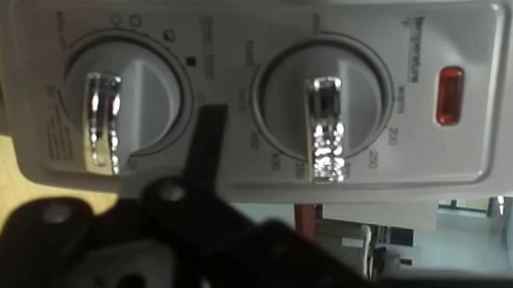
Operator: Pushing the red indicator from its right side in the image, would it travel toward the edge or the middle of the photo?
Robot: The middle
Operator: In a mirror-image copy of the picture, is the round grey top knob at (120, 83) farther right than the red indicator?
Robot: Yes
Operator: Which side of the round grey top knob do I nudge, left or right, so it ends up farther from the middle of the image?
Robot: Right
